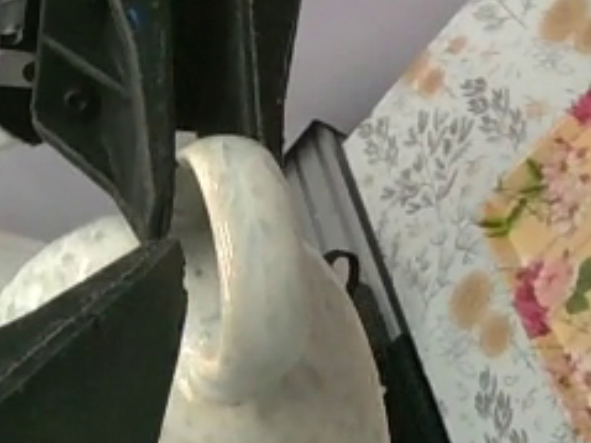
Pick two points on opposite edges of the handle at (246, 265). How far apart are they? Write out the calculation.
Physical size ≈ 4.8 cm
Edges: (243, 138), (250, 396)
Size in the image = √((250 − 243)² + (396 − 138)²) = 258 px
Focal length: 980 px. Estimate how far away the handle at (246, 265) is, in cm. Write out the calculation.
Distance = focal length × physical size ÷ size in the image = 980 × 4.8 ÷ 258 = 18.2 cm
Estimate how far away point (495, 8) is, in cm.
79.7
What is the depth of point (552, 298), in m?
0.598
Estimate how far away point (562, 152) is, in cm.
64.8
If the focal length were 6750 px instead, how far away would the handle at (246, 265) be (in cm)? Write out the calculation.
Distance = focal length × physical size ÷ size in the image = 6750 × 4.8 ÷ 258 = 125.6 cm
